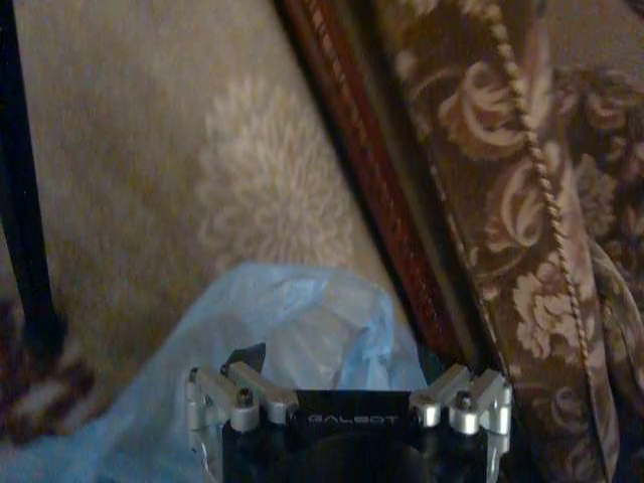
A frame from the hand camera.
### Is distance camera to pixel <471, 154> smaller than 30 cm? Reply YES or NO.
NO

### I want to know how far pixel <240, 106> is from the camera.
I'd estimate 62.7 cm.

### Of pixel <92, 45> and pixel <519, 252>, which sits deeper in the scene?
That's pixel <519, 252>.

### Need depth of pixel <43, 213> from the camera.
36.9 cm from the camera.

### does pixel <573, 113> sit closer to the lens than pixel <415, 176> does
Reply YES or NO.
NO

